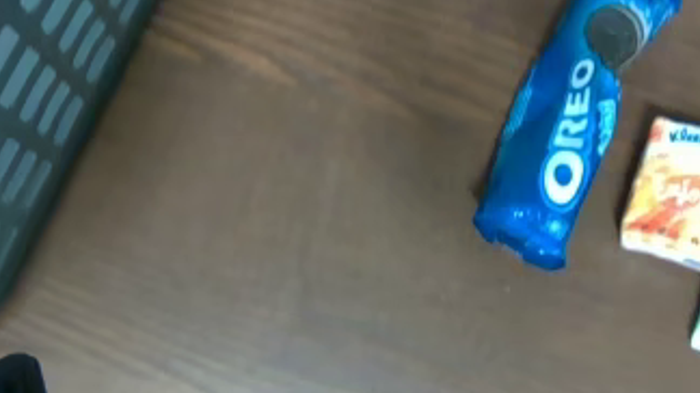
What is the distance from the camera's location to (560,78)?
38.4cm

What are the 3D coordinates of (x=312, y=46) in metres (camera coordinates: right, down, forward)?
(-0.022, -0.091, 0.420)

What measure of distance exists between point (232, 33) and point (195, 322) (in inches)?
6.72

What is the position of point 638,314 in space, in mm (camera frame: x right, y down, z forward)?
(159, 64, 384)

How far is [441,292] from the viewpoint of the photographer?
0.39 m

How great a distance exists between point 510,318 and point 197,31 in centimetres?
24.9

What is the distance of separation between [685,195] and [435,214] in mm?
133

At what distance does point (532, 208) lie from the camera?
365 millimetres

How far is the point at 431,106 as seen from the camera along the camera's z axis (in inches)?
16.15

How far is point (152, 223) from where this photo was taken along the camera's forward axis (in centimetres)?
40.3

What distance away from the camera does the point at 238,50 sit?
42.1 centimetres

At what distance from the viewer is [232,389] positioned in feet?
1.26

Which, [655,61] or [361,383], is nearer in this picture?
[361,383]

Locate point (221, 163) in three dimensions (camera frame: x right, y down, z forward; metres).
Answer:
(-0.073, -0.020, 0.408)

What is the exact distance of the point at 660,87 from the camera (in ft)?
1.34

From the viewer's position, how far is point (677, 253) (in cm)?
36.4

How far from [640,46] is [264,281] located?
25.0cm

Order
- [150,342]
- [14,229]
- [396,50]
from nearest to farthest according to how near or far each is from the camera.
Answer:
[14,229] → [150,342] → [396,50]

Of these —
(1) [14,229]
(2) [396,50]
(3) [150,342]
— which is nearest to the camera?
(1) [14,229]

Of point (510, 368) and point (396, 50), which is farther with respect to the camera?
point (396, 50)

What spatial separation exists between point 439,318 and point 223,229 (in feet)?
0.43

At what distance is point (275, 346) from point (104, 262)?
0.11m
